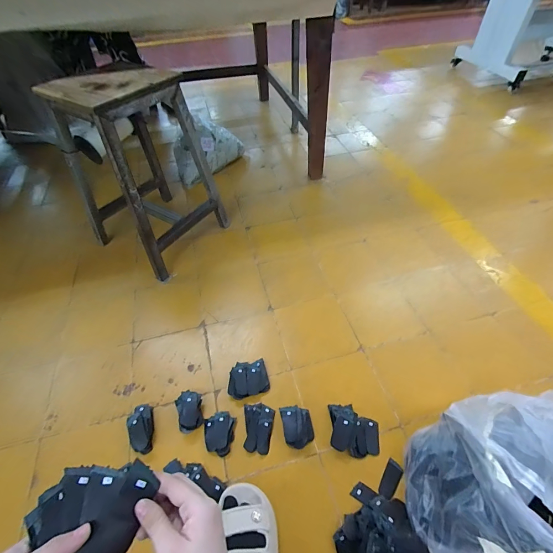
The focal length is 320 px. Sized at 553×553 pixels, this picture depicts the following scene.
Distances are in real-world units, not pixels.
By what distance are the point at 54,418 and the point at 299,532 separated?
59.2 cm

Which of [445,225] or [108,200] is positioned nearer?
[108,200]

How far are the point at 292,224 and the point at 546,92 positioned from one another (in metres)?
1.872

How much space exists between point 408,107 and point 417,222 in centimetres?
117.7

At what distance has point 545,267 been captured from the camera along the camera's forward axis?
120.7cm

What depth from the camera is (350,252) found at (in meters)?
1.059

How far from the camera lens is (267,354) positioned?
0.847 metres

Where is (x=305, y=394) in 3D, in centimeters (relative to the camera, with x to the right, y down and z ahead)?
(7.0, 28.5, 77.3)

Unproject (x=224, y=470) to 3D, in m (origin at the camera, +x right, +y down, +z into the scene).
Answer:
(-0.108, 0.406, 0.666)

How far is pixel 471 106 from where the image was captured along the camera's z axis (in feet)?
6.424

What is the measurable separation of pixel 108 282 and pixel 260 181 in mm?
704

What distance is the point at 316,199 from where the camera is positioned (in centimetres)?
128.7

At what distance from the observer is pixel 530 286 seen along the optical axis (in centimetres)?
95.2

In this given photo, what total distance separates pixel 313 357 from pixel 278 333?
118 mm

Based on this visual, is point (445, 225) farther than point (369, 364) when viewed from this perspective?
Yes

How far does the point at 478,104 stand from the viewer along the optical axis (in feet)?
6.414

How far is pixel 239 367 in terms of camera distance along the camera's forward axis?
797 millimetres

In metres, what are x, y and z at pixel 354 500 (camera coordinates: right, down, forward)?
(0.152, 0.439, 0.626)

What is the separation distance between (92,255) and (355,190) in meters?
1.013

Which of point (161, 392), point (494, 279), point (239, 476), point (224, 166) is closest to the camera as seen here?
point (239, 476)

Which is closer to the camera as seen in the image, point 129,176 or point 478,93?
point 129,176

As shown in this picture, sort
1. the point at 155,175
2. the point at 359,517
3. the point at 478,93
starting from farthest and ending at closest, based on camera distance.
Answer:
the point at 478,93, the point at 155,175, the point at 359,517

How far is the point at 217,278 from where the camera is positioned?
1016mm
